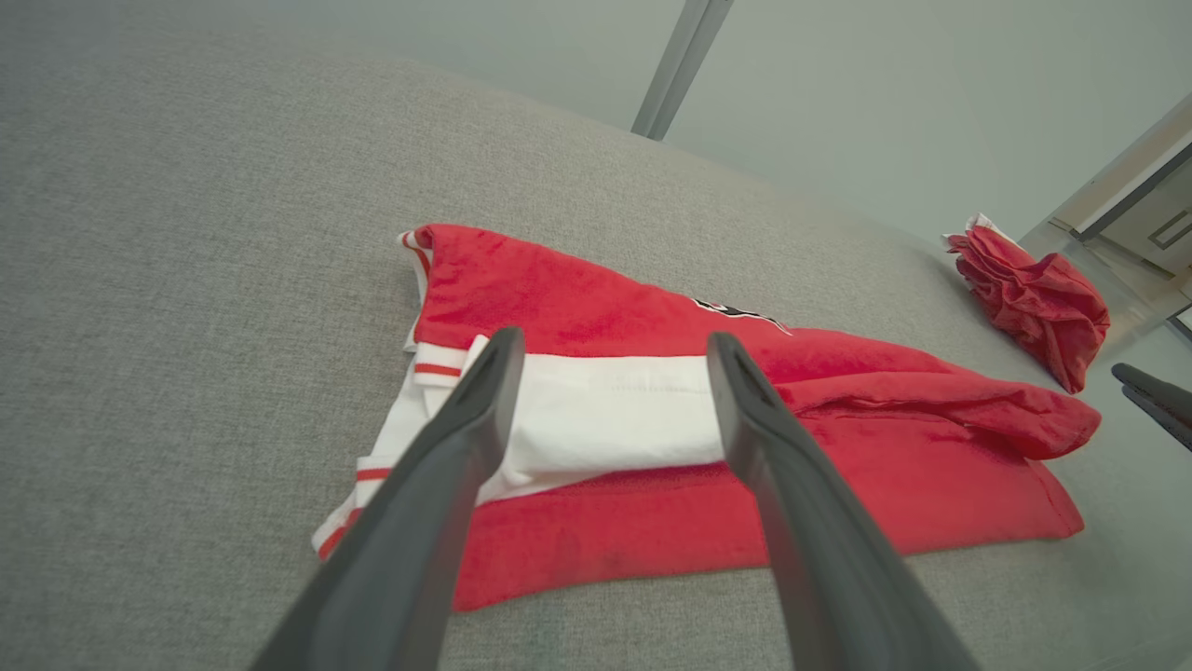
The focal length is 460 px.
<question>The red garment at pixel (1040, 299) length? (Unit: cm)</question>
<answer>around 15.8 cm</answer>
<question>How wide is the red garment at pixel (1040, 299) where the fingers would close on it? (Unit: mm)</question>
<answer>I'd estimate 84 mm.</answer>
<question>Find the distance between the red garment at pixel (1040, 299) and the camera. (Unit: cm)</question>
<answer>Close to 40.5 cm.</answer>
